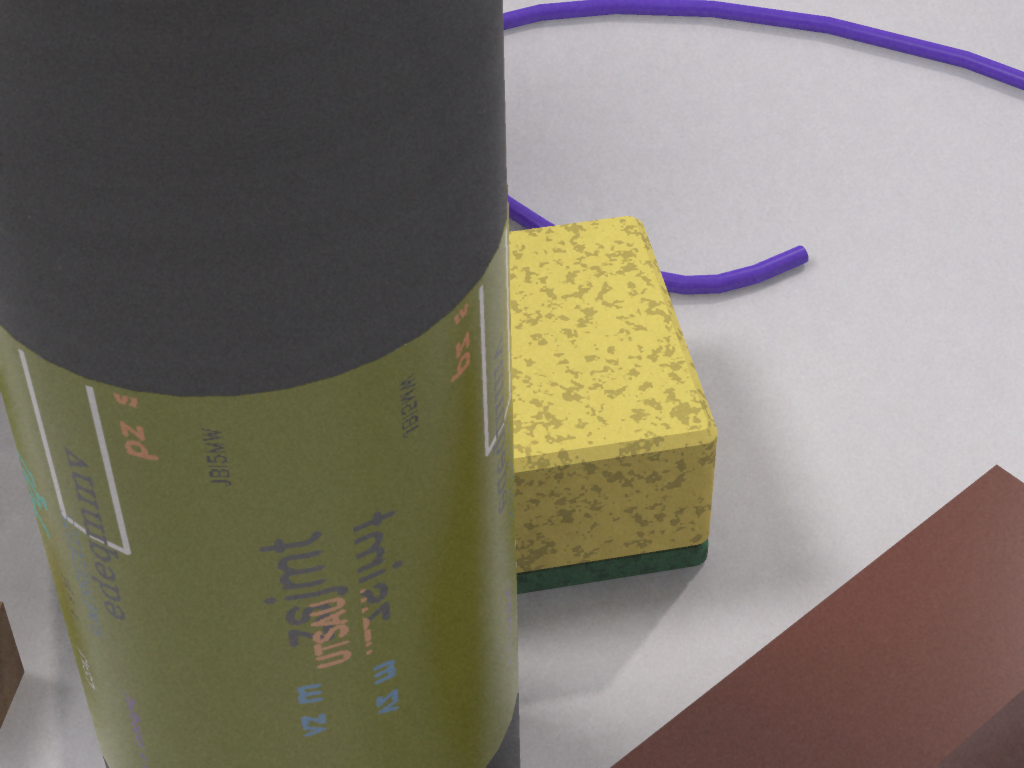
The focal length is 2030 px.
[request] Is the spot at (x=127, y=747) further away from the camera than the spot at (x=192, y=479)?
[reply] yes
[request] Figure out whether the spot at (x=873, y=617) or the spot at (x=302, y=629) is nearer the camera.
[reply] the spot at (x=302, y=629)
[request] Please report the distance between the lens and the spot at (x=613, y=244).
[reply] approximately 44.2 cm
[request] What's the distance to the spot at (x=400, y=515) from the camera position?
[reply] approximately 28.5 cm
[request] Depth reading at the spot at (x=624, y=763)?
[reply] approximately 35.4 cm
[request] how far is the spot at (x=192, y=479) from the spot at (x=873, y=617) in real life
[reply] approximately 15.6 cm
